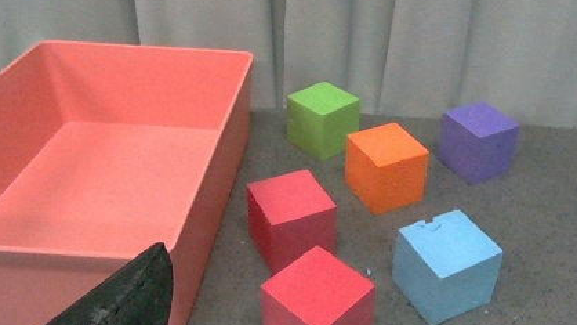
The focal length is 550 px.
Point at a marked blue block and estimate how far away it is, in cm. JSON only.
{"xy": [447, 260], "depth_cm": 42.0}
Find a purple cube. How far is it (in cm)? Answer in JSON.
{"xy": [478, 136], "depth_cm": 57.5}
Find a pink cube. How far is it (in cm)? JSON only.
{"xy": [318, 304], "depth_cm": 37.7}
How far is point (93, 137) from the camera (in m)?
0.640
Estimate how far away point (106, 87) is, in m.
0.643
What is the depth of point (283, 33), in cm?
68.5
